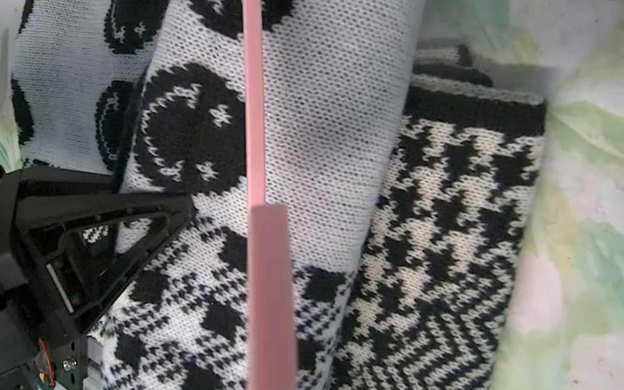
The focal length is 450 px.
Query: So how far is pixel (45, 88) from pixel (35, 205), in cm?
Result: 18.9 centimetres
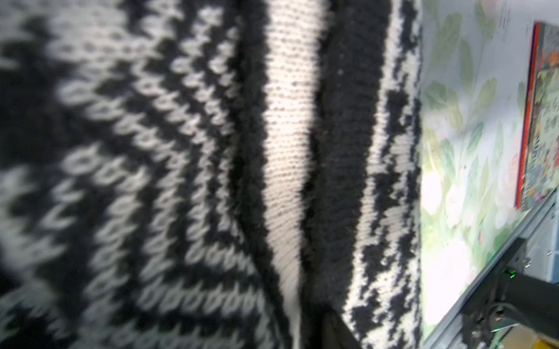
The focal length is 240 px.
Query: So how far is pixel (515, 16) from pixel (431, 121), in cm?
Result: 18.7 centimetres
